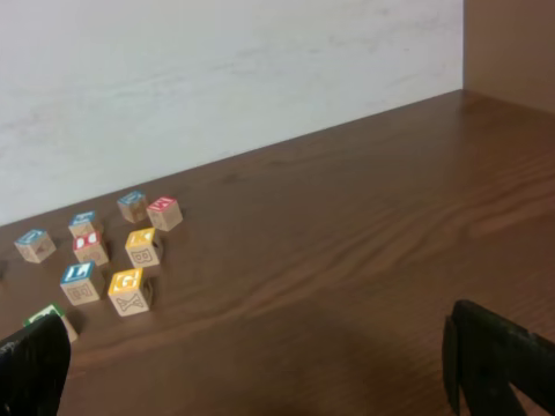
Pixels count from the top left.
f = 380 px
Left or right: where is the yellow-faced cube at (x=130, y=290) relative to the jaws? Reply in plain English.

For alignment with the yellow-faced cube at (x=130, y=290), the direction of travel is left.

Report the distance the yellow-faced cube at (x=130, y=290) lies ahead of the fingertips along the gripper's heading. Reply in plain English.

The yellow-faced cube at (x=130, y=290) lies ahead of the gripper tips, along the gripper axis, by 211 mm.

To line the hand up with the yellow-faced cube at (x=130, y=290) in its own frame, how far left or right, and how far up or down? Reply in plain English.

Aligning the claw with the yellow-faced cube at (x=130, y=290) in the gripper's frame takes 111 mm left and 144 mm down.

